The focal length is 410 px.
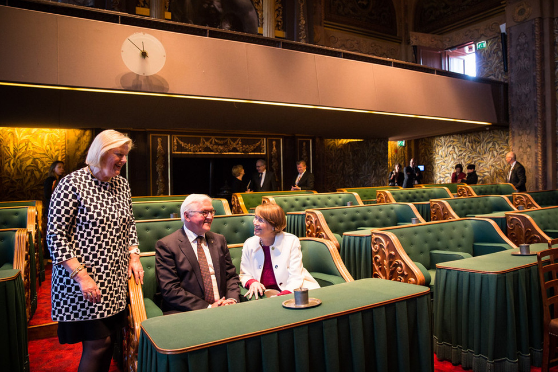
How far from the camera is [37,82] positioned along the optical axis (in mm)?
4929

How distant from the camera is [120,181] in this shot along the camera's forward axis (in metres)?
2.05

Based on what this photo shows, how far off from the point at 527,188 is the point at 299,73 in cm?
713

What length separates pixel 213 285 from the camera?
2.17 m

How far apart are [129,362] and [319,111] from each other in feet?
20.9

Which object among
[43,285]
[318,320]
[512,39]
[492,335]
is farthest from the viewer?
[512,39]

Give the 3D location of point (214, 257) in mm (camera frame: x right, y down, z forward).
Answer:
(-352, 390, 2237)

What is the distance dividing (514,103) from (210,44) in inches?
332

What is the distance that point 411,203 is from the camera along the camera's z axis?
5.46 m

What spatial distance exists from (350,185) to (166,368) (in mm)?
11570

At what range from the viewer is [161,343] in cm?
124

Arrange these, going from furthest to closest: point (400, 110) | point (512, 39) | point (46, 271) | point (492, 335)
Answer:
point (512, 39) > point (400, 110) > point (46, 271) > point (492, 335)

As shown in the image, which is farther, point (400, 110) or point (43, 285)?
point (400, 110)

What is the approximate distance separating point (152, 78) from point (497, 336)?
16.6 ft

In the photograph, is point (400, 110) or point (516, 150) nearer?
point (400, 110)

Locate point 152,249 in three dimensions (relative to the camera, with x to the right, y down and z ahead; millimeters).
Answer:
(-1053, 531, 3401)

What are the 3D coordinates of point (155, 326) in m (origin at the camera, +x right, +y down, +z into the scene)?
(-0.42, 0.48, 1.39)

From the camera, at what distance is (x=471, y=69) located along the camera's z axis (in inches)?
506

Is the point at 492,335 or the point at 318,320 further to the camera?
the point at 492,335

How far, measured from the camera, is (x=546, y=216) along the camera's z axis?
15.8 feet

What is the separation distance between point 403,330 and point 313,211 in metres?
3.01

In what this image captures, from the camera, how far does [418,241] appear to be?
3621 millimetres

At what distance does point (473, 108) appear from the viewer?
9.79 meters
